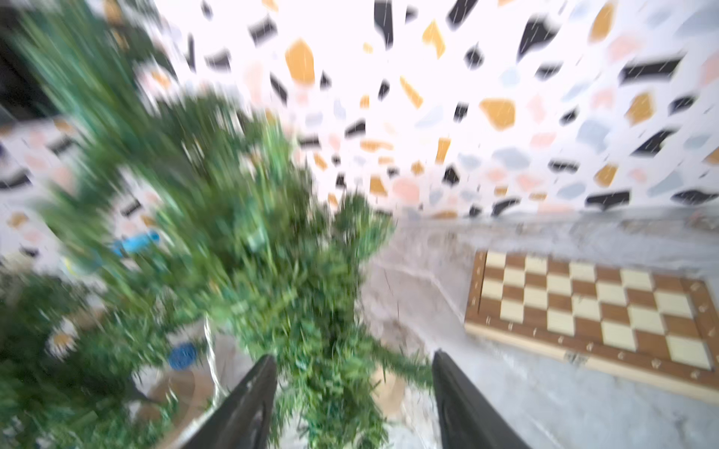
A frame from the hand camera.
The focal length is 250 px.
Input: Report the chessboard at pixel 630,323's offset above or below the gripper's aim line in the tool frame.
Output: Down: 136 mm
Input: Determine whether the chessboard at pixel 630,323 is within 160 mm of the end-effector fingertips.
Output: No
